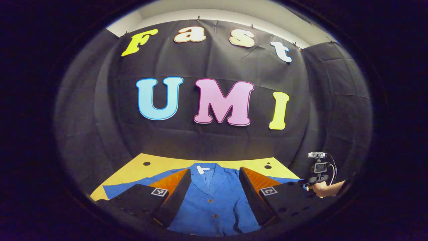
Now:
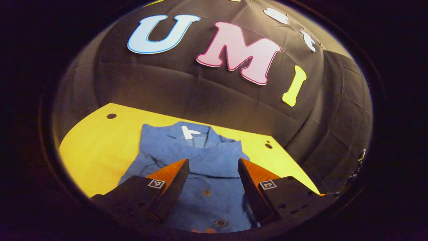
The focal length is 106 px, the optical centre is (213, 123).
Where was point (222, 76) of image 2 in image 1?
[215, 128]
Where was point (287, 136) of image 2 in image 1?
[290, 152]
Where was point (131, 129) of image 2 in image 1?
[163, 172]
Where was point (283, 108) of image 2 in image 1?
[274, 134]
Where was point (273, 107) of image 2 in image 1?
[264, 136]
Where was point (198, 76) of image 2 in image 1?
[199, 131]
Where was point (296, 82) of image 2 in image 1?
[278, 107]
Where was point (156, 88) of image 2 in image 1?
[173, 142]
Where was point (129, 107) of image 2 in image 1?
[156, 156]
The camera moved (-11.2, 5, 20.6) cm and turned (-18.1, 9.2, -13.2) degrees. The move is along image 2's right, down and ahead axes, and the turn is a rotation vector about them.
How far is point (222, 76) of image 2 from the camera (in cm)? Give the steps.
Same point in image 1: (215, 128)
Lens distortion: too large to triangulate
Estimated depth ≈ 41.8 cm
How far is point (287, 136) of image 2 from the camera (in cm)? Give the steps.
Same point in image 1: (290, 152)
Lens distortion: too large to triangulate
Estimated depth ≈ 73.8 cm
